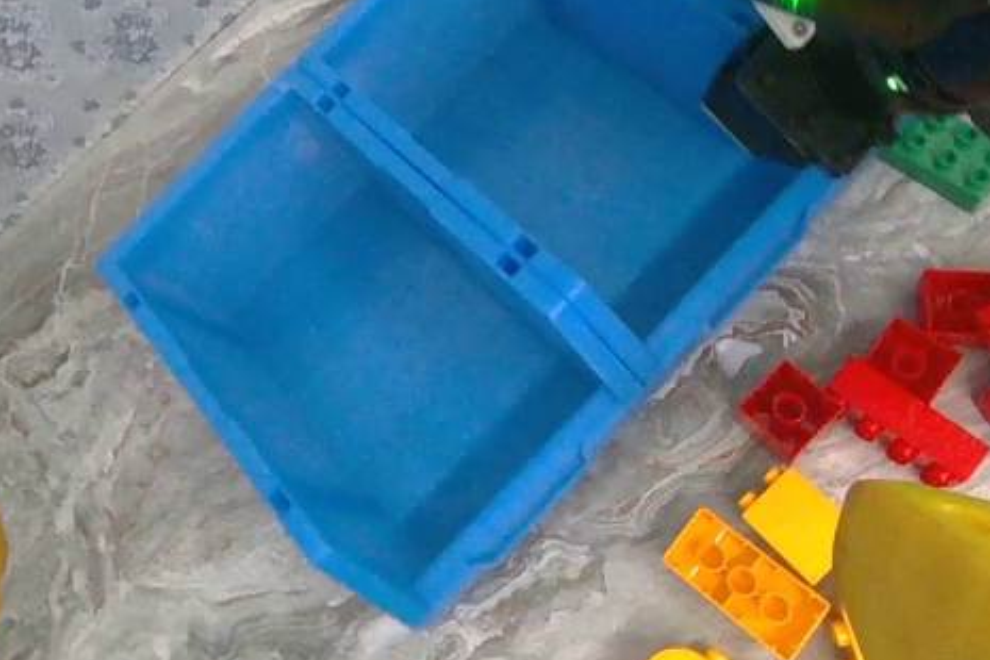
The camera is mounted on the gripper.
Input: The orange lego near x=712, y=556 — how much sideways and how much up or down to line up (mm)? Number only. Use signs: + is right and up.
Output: [138, -232]
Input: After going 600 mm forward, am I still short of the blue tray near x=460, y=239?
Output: No
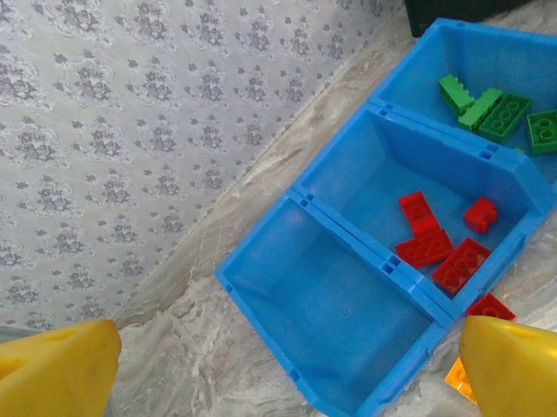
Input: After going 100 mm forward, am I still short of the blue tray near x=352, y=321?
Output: Yes
